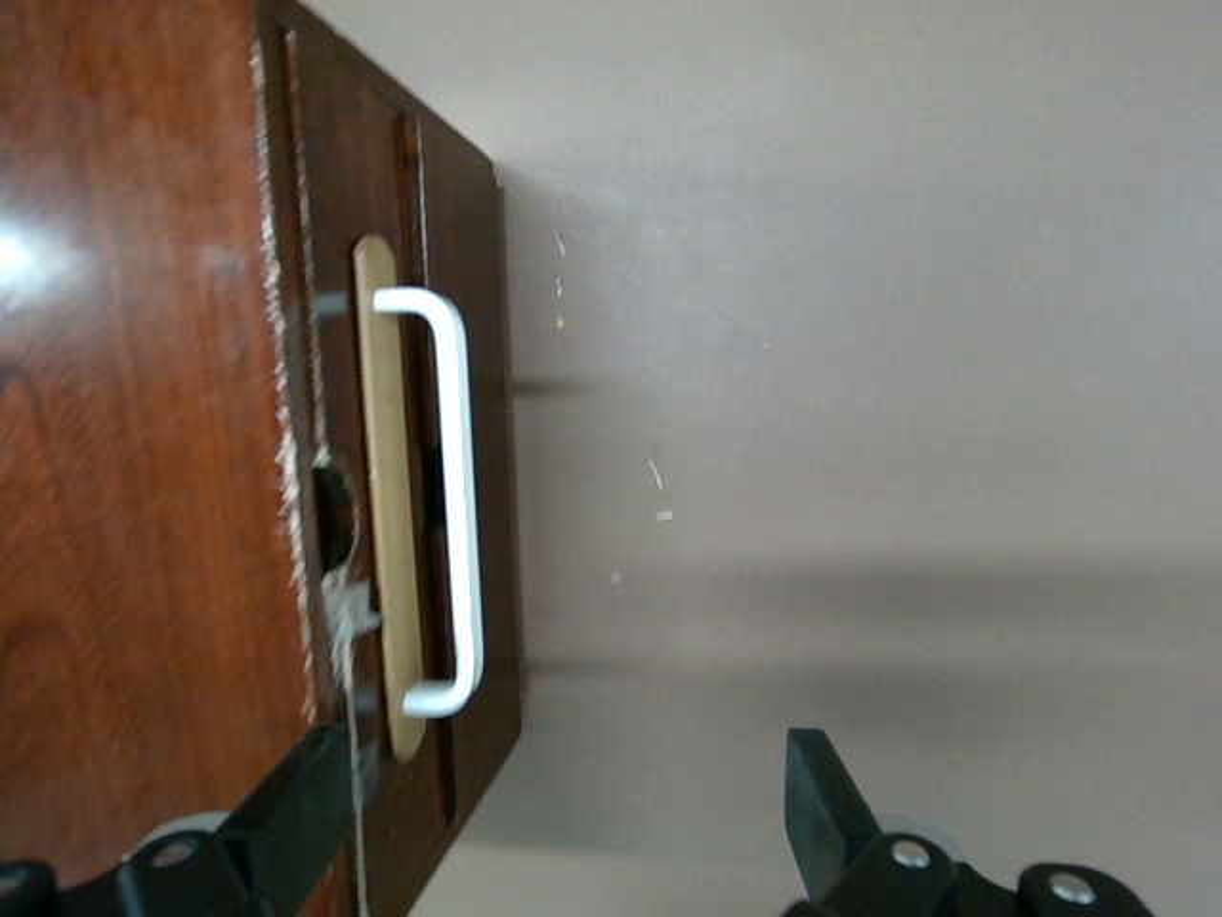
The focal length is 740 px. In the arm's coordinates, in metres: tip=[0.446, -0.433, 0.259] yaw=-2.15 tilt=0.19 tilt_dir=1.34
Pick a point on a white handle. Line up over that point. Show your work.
White handle: pixel (430, 698)
Where the gripper would land: (681, 503)
Error right in the image ~ -0.083 m
Error up in the image ~ -0.046 m
Image right, in the arm's axes = (cos(yaw), sin(yaw)) = (cos(-2.15), sin(-2.15)) = (-0.547, -0.837)
Image up, in the arm's axes = (-sin(yaw), cos(yaw)) = (0.837, -0.547)
Move = error right * image right + error up * image up = -0.083 * (-0.547, -0.837) + (-0.046) * (0.837, -0.547) = (0.007, 0.095) m
Target = tip + move = (0.446, -0.433) + (0.007, 0.095) = (0.453, -0.338) m
Distance to move = sqrt(0.007**2 + 0.095**2) = 0.095 m
Lined up before moving (within 0.02 m)? 0.095 >= 0.02, so no
